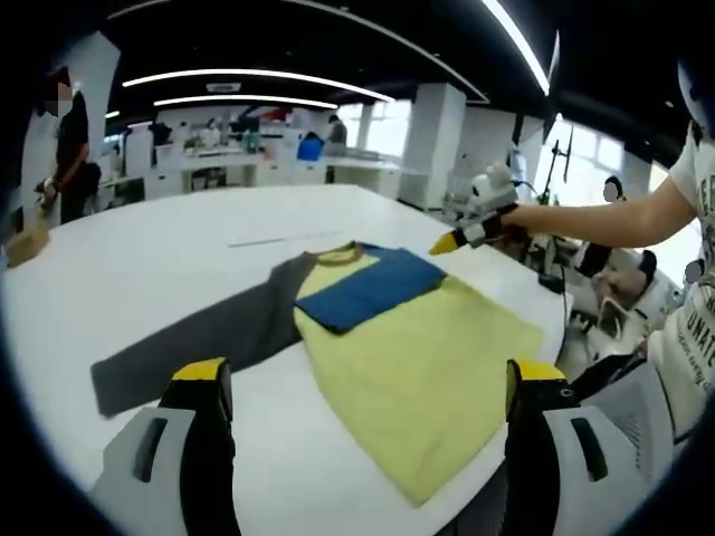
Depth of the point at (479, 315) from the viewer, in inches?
14.8 inches

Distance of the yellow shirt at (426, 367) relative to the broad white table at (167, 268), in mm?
478 millimeters

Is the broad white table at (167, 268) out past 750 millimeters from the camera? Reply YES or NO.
NO

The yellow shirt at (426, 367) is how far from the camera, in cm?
26.6 centimeters

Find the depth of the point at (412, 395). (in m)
0.226 meters

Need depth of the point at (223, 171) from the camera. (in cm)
388.9 centimeters

